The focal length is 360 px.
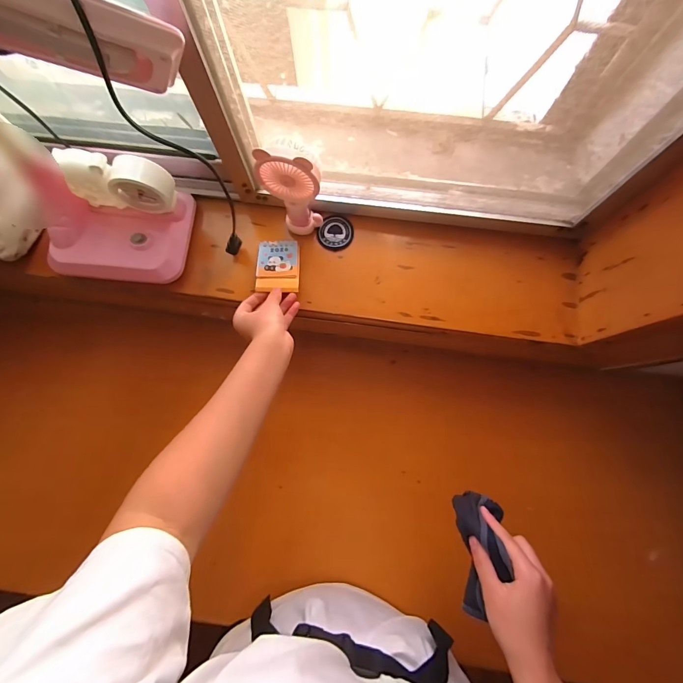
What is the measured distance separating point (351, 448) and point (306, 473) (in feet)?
0.297

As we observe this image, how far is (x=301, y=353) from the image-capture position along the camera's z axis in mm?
645

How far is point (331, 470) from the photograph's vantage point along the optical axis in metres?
0.642

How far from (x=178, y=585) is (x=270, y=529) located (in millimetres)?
347

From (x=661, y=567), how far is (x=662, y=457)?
7.02 inches

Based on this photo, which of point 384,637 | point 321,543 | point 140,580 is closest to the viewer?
point 140,580

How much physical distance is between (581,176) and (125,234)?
75.7 centimetres

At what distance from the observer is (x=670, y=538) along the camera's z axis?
60.0 centimetres

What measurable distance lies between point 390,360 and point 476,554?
0.329 metres

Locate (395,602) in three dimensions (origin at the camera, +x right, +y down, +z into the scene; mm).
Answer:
(89, 426, 586)

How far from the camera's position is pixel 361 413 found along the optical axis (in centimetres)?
65.9

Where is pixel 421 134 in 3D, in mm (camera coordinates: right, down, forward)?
(148, -384, 665)

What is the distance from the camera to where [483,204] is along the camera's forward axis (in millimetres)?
529

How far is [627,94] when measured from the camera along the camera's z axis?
54.6 centimetres

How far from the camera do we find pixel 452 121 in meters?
0.650

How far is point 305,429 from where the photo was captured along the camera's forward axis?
2.109 ft

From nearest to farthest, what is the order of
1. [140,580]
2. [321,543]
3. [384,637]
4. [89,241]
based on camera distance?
[140,580], [384,637], [89,241], [321,543]

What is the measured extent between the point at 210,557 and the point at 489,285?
2.006ft

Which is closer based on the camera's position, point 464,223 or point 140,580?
point 140,580

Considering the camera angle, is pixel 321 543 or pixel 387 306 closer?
pixel 387 306

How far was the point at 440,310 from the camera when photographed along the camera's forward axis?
21.90 inches

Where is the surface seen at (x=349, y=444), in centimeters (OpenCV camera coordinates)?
(1.5, 18.8, 65.1)

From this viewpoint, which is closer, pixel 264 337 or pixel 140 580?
pixel 140 580
